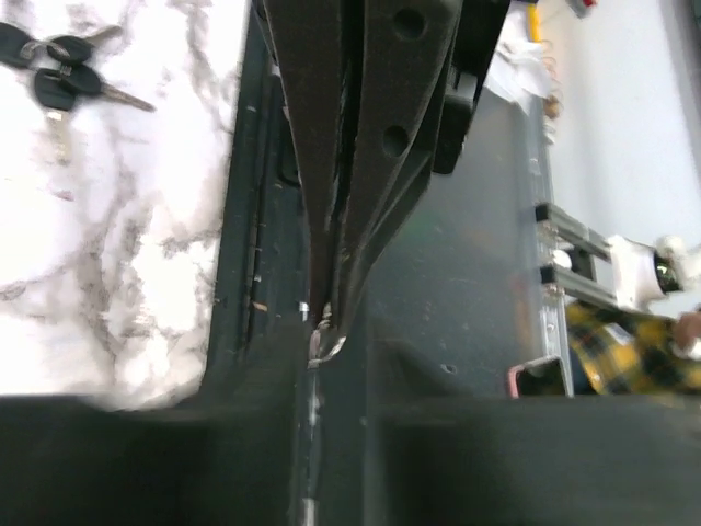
if the hand moves 11 centimeters straight ahead, does it still fall short of the key at (81, 79)
(Y/N)
Y
left or right for the key at (81, 79)
left
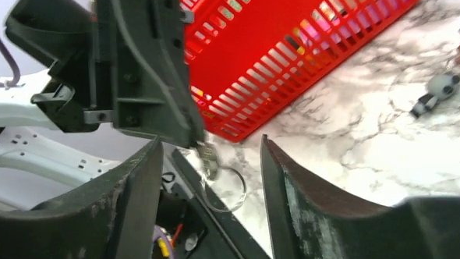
if the hand moves 9.6 centimeters straight ahead, does it still fall short of the panda charm at (443, 86)
(Y/N)
Y
left or right for the panda charm at (443, 86)
right
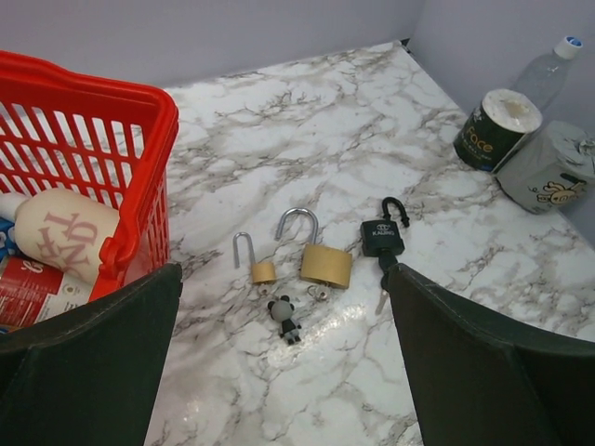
if the hand moves 30 centimeters straight ahead, does it still fall short of the panda charm at (280, 308)
(Y/N)
N
left or right for the brass padlock at (325, 265)
right
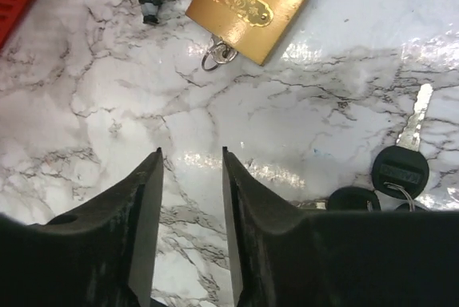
if the hand moves 20 centimeters straight ahead, does it still fall short of the brass padlock at (245, 3)
(Y/N)
N
left or right for the brass padlock at (245, 3)
right
